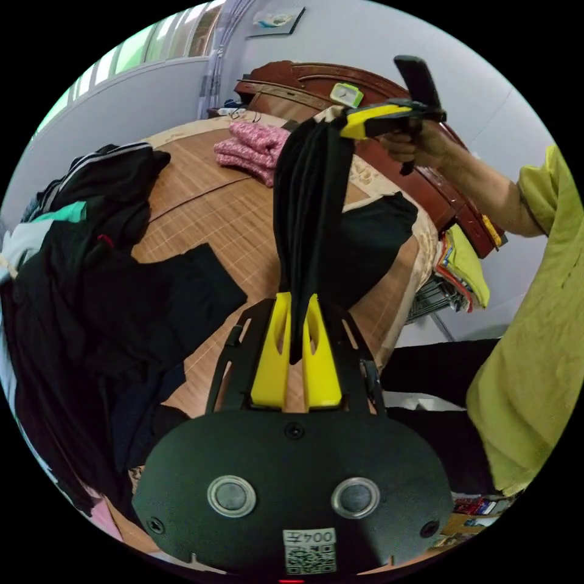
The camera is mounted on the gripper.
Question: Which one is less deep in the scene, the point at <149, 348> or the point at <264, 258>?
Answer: the point at <149, 348>

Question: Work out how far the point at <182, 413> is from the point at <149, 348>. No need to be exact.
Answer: about 0.17 m

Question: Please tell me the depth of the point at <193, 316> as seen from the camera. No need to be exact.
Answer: about 0.40 m

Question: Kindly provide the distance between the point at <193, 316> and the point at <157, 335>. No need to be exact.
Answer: about 0.11 m

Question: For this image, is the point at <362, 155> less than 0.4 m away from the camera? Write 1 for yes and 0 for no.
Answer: 0

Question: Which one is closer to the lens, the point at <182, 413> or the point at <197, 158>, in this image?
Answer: the point at <182, 413>

